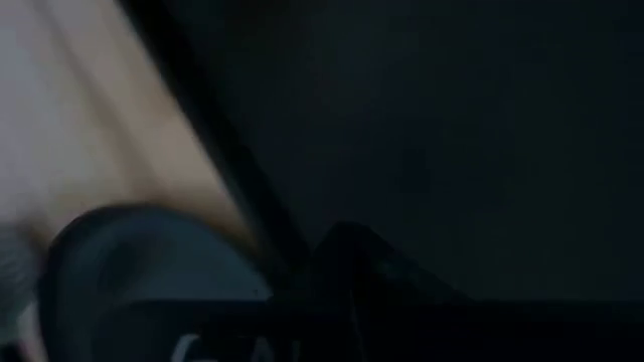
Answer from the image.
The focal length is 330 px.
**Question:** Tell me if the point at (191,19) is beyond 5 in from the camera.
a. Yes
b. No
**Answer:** a. Yes

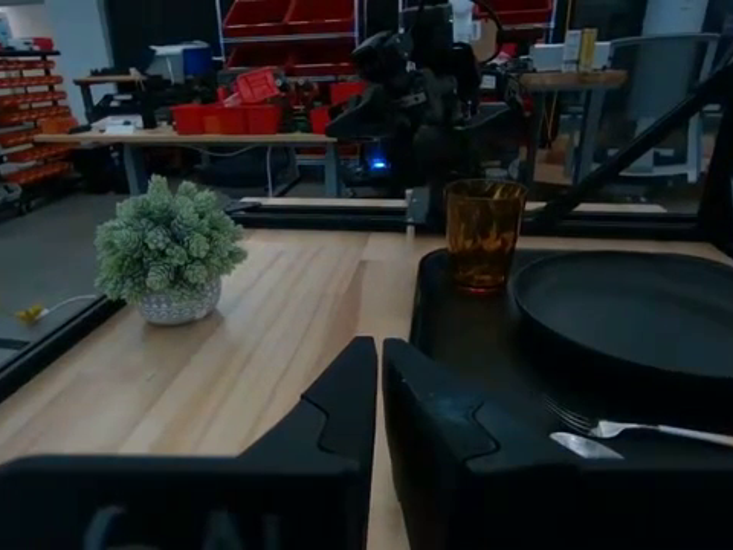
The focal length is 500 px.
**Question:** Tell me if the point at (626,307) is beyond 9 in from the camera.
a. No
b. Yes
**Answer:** b. Yes

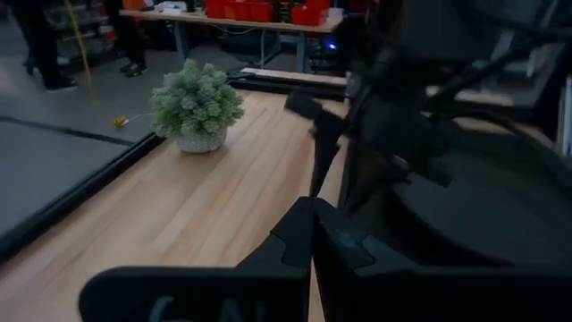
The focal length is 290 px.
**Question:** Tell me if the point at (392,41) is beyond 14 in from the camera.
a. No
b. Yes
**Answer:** a. No

